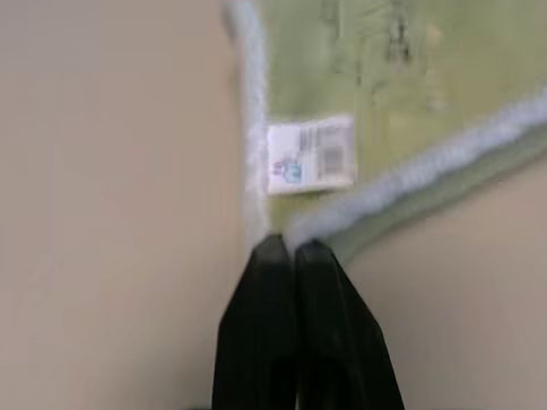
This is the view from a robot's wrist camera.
- how far away is pixel (35, 181) from the camera in this shot
Roughly is fine.
- approximately 24 cm
- At what distance from the camera does pixel (352, 261) appear? Roughly is fine.
- approximately 16 cm
- Check which of pixel (422, 391) and pixel (207, 209) is farther from the camera.
- pixel (207, 209)
